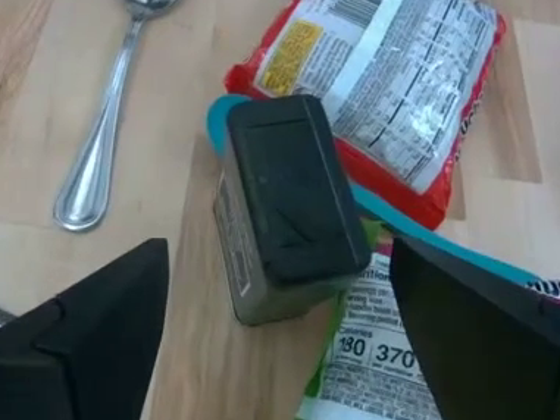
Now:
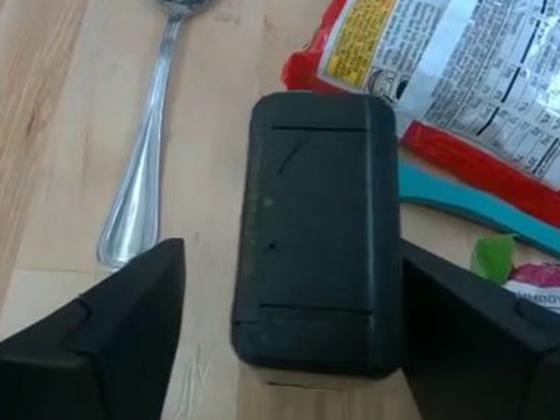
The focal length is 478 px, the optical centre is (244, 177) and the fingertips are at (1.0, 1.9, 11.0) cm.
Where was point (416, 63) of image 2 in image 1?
[329, 86]
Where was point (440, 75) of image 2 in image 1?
[345, 97]
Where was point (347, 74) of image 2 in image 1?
[276, 87]
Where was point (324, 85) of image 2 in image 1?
[257, 93]
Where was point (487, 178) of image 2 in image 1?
[371, 179]
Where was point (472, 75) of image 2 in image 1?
[369, 101]
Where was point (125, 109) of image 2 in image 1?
[86, 91]
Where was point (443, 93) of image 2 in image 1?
[346, 111]
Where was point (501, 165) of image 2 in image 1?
[383, 171]
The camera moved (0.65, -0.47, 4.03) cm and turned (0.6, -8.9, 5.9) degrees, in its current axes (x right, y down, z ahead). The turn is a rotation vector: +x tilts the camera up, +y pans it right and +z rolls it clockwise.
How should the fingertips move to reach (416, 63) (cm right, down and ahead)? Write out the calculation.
Same point in image 1: (329, 86)
Lens distortion: small
Without the rotation = (329, 86) rotated by (-0.6, 8.9, -5.9) degrees = (398, 75)
Shift in x = 398 - 416 = -18 px
Pixels from centre = 398 - 244 = 154 px
Depth = (focal length · move right - pixels from centre · move ahead) / shift = (478 · 0.65 - 154 · 4.03) / (-18) = (310.7 - 620.62) / (-18) = -309.92 / (-18) = 17.2 cm
Right of the camera = (x - centre x) · depth / focal length = (416 - 244) · 17.2 / 478 = 6.2 cm
Down from the camera = (y - centre y) · depth / focal length = (63 - 177) · 17.2 / 478 = -4.1 cm
From the fingertips = (right, down, depth) - fingertips = (6.2, -4.1, 17.2) - (1.0, 1.9, 11.0) = (5.2, -6.0, 6.2) cm
If I closed now, would that point be between the fingertips? no
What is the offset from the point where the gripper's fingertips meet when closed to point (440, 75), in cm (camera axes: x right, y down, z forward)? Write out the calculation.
Same point in image 1: (345, 97)
Lens distortion: small
Without the rotation = (345, 97) rotated by (-0.6, 8.9, -5.9) degrees = (416, 84)
Shift in x = 416 - 440 = -24 px
Pixels from centre = 416 - 244 = 172 px
Depth = (focal length · move right - pixels from centre · move ahead) / shift = (478 · 0.65 - 172 · 4.03) / (-24) = (310.7 - 693.16) / (-24) = -382.46 / (-24) = 15.9 cm
Right of the camera = (x - centre x) · depth / focal length = (440 - 244) · 15.9 / 478 = 6.5 cm
Down from the camera = (y - centre y) · depth / focal length = (75 - 177) · 15.9 / 478 = -3.4 cm
From the fingertips = (right, down, depth) - fingertips = (6.5, -3.4, 15.9) - (1.0, 1.9, 11.0) = (5.5, -5.3, 4.9) cm
If I closed now, would that point be between the fingertips? no
